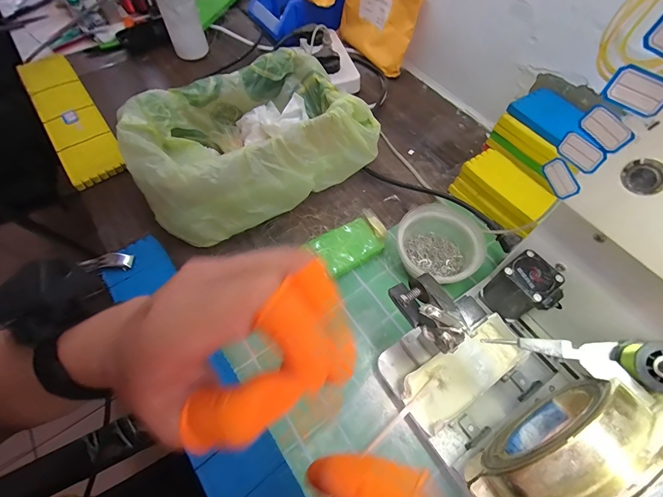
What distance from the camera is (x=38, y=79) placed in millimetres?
574

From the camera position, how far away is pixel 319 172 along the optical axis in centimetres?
44.7

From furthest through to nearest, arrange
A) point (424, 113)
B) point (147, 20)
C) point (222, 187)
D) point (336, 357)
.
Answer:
point (147, 20) > point (424, 113) > point (222, 187) > point (336, 357)

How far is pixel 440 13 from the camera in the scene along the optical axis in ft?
1.708

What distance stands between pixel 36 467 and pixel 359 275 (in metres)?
0.400

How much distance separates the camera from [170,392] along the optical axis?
14.2cm

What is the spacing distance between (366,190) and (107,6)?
61.4 cm

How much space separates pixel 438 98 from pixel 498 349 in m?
0.461

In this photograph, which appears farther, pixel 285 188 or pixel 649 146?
pixel 285 188

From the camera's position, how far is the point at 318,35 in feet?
1.898

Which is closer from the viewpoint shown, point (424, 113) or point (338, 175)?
point (338, 175)

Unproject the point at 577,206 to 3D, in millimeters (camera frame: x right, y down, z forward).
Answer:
(167, -28, 226)

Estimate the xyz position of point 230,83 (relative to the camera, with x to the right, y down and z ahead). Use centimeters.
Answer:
(-13.0, -21.2, 42.9)

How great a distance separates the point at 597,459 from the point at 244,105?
491mm

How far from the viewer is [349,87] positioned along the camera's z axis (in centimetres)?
58.0

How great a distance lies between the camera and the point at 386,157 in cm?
53.1

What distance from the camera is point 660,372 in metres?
0.179

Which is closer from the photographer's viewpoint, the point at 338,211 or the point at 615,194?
the point at 615,194

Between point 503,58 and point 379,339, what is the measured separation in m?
0.439

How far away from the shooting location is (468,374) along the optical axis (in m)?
0.337

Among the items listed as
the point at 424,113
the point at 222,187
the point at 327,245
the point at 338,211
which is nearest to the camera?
the point at 222,187

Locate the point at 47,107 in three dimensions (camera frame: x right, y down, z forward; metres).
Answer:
(-0.470, -0.234, 0.552)

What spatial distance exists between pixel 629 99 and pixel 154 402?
0.901 ft
